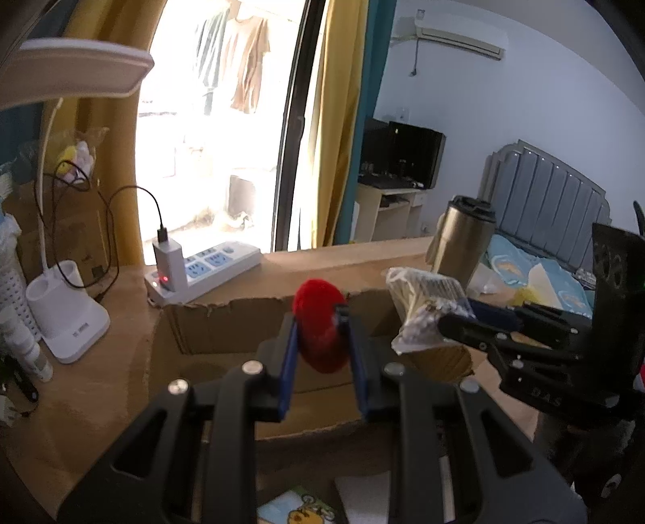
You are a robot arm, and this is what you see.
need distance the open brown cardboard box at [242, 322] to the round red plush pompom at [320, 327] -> 0.13 metres
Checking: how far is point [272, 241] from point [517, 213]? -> 1.96 metres
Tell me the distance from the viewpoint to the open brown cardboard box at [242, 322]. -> 0.22 metres
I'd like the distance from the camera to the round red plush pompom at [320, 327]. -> 0.11 metres
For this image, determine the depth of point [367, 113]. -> 1.40 metres
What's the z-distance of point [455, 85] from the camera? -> 1.45 metres
